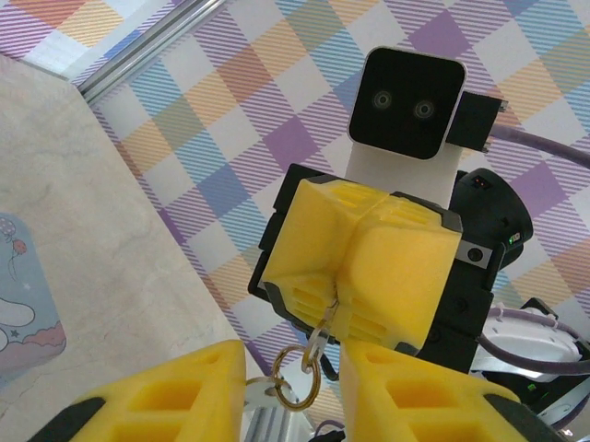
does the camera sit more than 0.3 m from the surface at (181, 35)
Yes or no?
yes
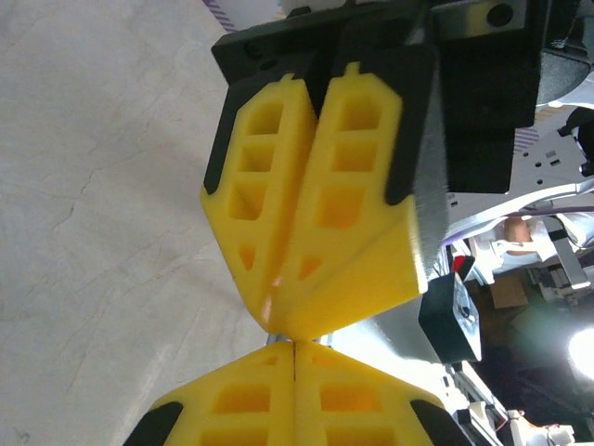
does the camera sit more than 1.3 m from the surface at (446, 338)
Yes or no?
no
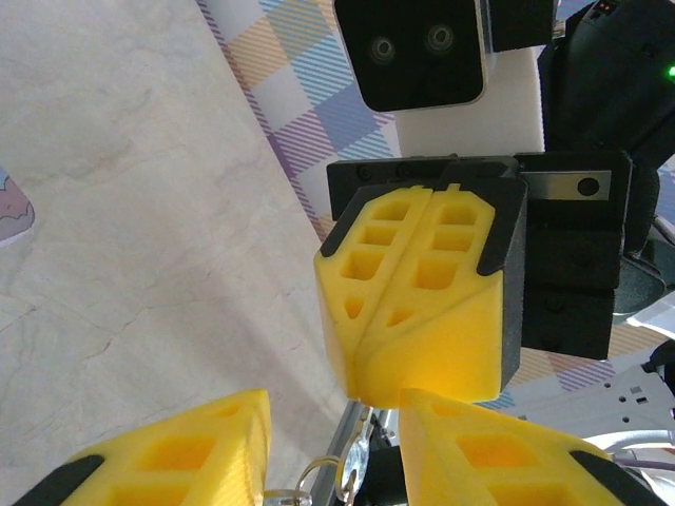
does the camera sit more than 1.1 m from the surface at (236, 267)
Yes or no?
no
